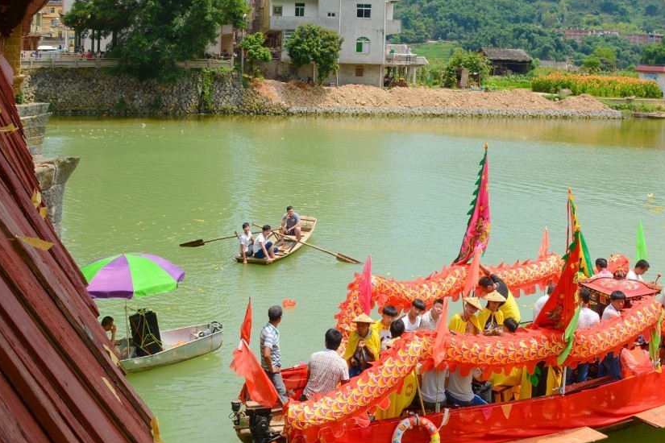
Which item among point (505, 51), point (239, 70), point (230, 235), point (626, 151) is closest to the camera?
point (230, 235)

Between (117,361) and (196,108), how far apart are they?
4145 cm

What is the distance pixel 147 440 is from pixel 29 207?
1.41 m

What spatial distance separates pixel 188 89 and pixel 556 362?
3748 cm

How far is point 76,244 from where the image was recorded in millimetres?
18325

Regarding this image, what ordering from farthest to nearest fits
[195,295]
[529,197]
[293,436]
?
1. [529,197]
2. [195,295]
3. [293,436]

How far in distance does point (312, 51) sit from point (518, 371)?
41.0 metres

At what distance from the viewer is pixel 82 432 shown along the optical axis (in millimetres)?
2090

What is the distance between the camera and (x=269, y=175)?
28.4 metres

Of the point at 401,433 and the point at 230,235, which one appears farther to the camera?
the point at 230,235

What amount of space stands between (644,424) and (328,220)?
12531 millimetres

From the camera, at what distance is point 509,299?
34.5ft

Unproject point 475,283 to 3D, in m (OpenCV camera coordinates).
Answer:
(1.85, 0.80, 11.13)

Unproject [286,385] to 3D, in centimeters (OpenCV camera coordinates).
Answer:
(-50, 180, 942)

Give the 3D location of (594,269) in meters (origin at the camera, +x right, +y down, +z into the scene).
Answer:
(4.18, 0.77, 13.78)

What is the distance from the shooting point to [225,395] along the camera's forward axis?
11.0 m

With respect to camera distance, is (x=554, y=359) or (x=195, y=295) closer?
(x=554, y=359)

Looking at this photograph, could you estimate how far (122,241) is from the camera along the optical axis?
1891cm

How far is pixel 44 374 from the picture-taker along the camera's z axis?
6.89 ft

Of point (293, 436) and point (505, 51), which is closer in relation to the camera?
point (293, 436)

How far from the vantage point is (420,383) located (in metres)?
8.78

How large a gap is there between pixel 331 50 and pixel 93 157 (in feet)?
72.6

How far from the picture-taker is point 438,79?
200 feet
